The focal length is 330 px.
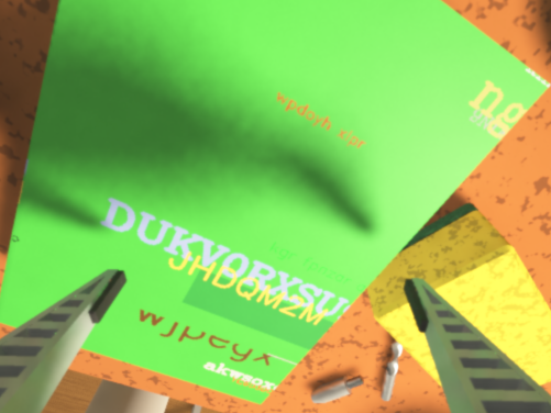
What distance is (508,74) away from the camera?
0.299 feet

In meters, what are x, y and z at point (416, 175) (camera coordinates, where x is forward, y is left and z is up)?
(0.109, -0.048, 0.011)

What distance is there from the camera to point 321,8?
0.087 meters

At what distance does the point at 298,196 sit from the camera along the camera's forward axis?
0.117m

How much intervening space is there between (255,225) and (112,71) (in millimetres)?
66

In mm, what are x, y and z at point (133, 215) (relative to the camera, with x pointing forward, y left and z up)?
(125, 51, -3)

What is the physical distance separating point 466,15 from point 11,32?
165 mm

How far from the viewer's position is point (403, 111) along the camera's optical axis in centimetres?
9.9

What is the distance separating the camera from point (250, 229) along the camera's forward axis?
12.5 centimetres

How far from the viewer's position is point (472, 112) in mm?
98

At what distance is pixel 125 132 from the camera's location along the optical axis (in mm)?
109

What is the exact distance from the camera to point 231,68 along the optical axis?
3.80 inches

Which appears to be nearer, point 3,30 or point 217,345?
point 3,30

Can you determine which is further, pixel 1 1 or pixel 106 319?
pixel 106 319

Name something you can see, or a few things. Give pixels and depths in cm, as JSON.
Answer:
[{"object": "plug", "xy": [335, 389], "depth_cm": 21.5}, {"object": "sponge", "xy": [476, 291], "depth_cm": 13.1}, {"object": "book", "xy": [243, 142], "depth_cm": 10.8}]

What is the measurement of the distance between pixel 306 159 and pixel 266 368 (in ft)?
0.368

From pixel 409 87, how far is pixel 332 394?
0.650 ft
